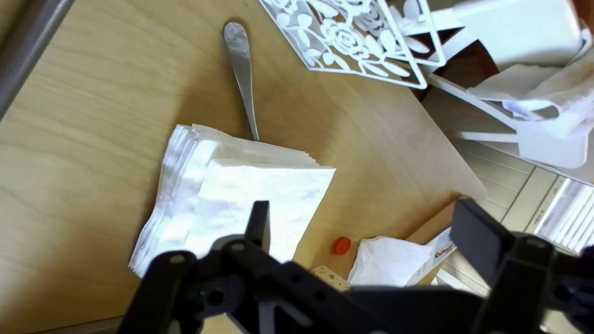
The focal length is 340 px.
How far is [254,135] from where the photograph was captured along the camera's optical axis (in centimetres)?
36.2

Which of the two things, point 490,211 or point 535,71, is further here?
point 490,211

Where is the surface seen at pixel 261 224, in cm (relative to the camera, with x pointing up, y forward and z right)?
(-2.1, 13.2, -1.5)

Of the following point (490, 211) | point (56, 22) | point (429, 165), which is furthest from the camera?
point (490, 211)

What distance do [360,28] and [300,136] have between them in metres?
0.174

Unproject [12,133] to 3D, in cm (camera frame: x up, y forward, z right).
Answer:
(2.6, 24.6, -20.8)

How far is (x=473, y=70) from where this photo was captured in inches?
22.13

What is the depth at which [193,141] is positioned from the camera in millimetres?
300

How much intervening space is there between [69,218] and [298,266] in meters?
0.274

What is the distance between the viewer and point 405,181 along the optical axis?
1.871 feet

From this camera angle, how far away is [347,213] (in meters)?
0.512

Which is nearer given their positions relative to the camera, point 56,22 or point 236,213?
point 56,22

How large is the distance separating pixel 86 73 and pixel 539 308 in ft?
0.992

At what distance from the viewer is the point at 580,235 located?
3.915 ft

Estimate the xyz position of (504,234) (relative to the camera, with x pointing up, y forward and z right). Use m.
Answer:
(-0.024, 0.126, 0.076)

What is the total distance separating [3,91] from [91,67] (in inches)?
2.29

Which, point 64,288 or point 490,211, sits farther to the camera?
point 490,211

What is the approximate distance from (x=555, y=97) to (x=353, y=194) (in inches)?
10.93

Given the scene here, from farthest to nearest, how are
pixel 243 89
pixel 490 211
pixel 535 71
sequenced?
pixel 490 211 > pixel 535 71 > pixel 243 89

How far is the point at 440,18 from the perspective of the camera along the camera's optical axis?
0.389 metres

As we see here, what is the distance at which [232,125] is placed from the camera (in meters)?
0.346

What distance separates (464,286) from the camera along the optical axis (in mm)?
1271

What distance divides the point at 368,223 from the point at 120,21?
434 millimetres
